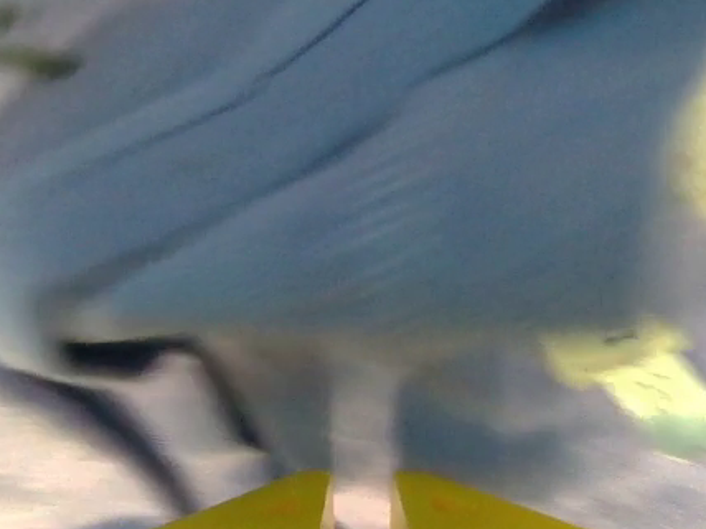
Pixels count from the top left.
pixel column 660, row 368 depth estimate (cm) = 9
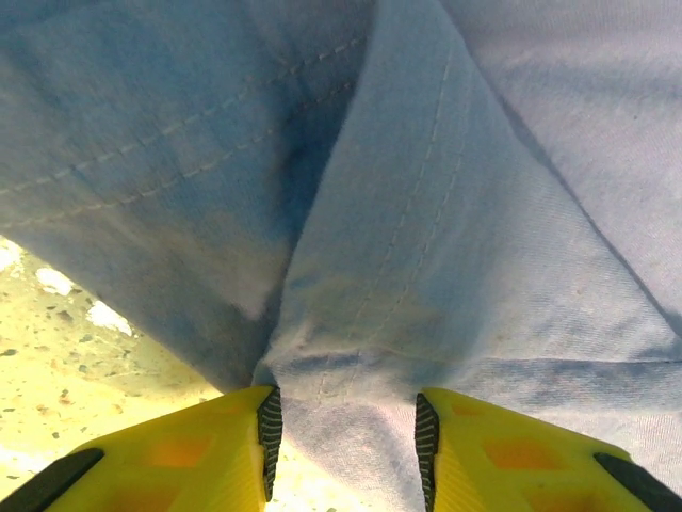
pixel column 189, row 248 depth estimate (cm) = 7
